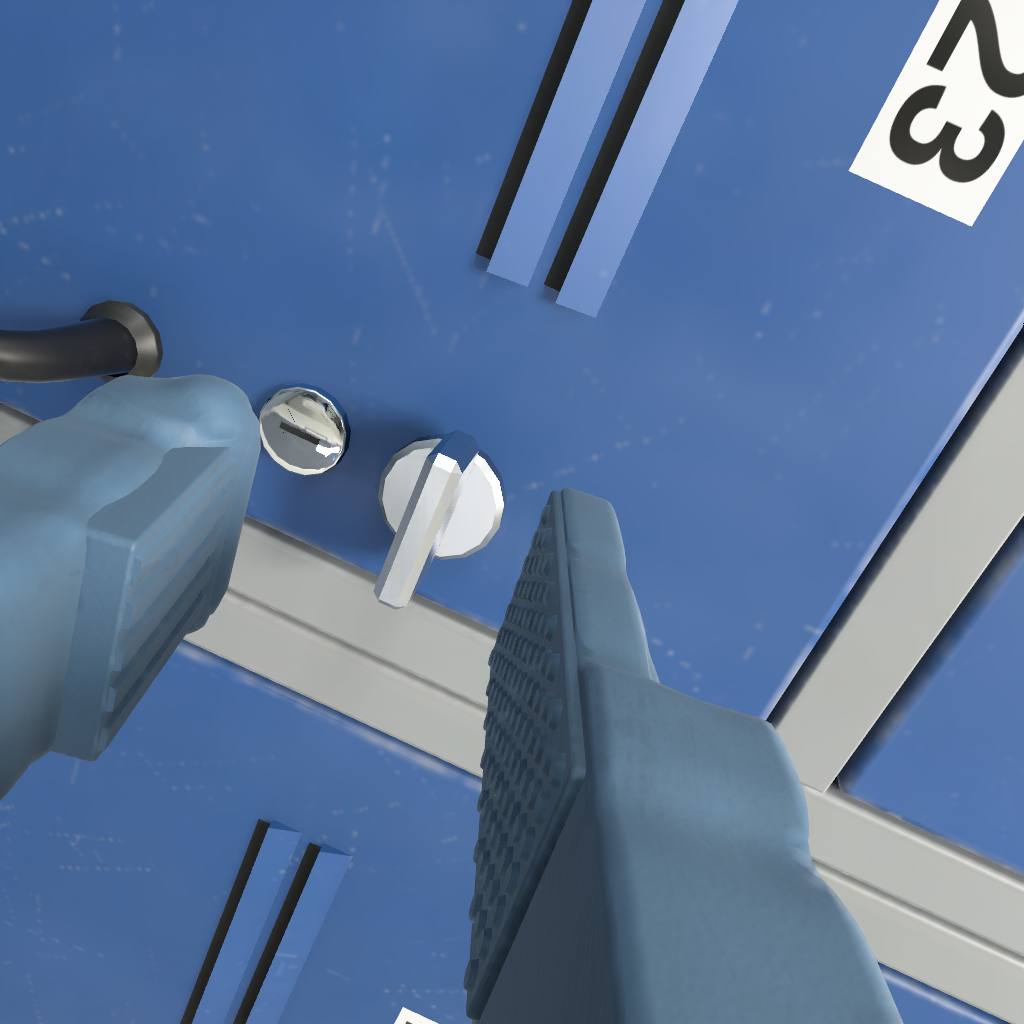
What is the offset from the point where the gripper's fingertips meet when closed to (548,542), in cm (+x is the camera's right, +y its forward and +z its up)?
(0.4, -1.9, 0.5)

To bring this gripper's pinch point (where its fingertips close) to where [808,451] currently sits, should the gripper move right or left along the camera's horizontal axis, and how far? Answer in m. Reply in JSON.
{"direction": "right", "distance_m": 0.064}

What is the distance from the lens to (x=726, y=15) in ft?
0.572

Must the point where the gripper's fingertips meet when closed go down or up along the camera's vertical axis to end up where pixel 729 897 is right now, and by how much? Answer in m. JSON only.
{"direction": "down", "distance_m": 0.017}

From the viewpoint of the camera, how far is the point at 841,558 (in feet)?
0.684

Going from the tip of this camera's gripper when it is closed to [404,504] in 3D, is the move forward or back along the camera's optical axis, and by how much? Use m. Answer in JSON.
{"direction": "forward", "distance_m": 0.071}

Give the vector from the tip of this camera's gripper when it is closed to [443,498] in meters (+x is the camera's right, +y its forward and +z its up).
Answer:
(-0.015, 0.046, 0.012)

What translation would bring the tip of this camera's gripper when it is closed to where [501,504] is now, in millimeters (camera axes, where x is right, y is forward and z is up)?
(-3, 68, 11)

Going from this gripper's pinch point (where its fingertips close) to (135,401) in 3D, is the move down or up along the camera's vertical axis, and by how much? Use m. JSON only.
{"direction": "up", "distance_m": 0.023}

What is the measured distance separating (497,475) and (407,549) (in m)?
0.029

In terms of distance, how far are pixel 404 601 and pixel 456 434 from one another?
38 millimetres

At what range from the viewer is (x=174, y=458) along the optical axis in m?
0.110

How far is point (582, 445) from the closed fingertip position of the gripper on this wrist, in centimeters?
7.2

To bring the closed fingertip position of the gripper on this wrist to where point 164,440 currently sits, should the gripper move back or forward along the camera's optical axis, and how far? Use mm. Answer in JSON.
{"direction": "back", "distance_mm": 32}

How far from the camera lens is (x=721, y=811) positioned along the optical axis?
0.075m

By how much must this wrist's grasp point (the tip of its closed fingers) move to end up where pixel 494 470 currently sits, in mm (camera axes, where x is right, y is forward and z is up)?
(-5, 67, 19)

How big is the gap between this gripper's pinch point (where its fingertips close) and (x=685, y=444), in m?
0.076

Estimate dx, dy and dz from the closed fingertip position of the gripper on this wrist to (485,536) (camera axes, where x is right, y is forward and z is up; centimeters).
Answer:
(-0.7, 7.0, 0.4)

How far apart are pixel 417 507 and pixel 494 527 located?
2.7cm

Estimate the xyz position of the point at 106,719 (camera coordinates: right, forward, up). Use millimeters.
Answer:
(-43, 99, -22)
